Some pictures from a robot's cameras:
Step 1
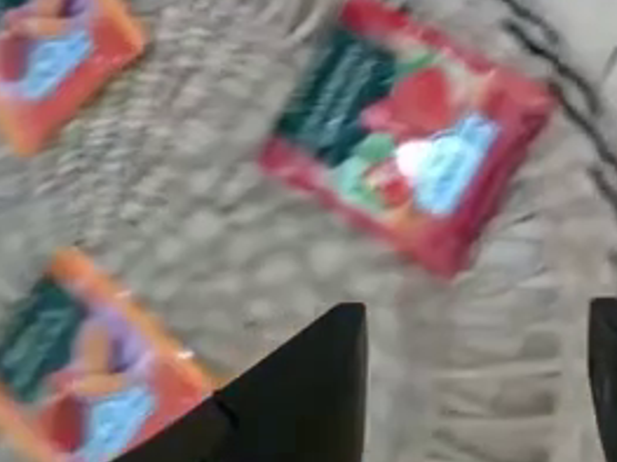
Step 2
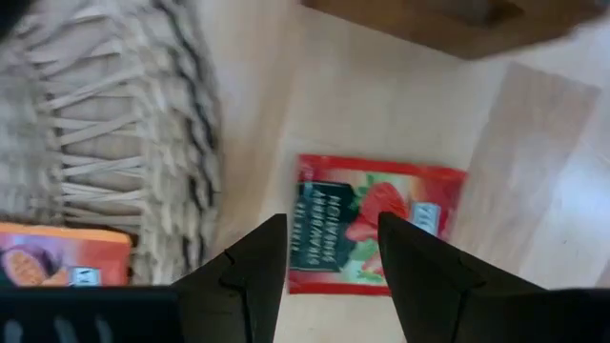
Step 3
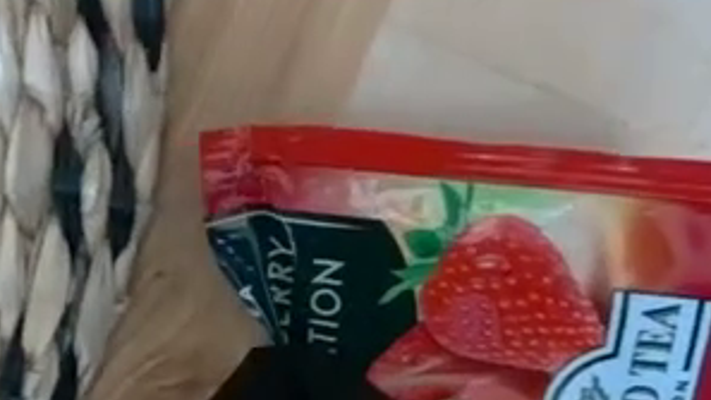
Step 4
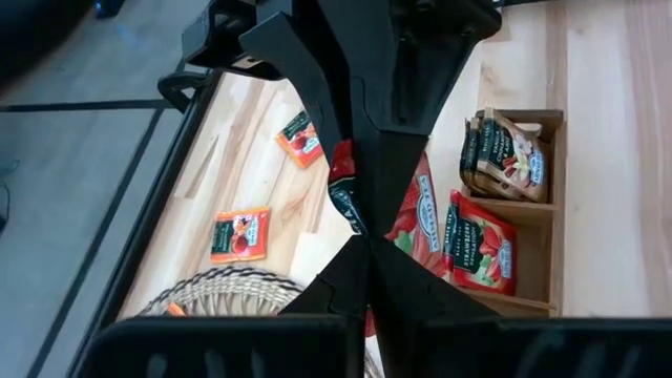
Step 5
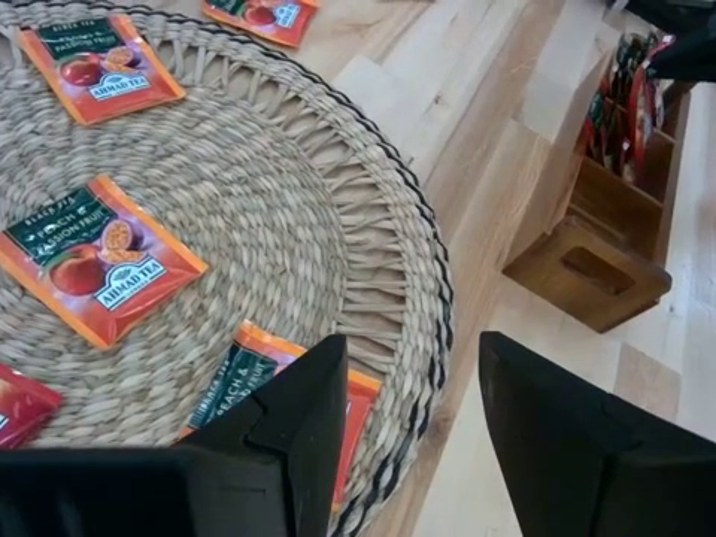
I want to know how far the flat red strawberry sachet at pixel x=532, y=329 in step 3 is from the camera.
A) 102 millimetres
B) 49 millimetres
A
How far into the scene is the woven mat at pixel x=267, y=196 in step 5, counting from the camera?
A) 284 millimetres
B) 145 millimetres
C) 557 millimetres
A
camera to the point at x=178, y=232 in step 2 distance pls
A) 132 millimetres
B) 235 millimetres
A
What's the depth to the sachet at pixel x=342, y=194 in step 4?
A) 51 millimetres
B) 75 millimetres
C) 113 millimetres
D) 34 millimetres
C
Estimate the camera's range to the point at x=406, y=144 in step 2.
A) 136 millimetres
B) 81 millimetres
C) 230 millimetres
A
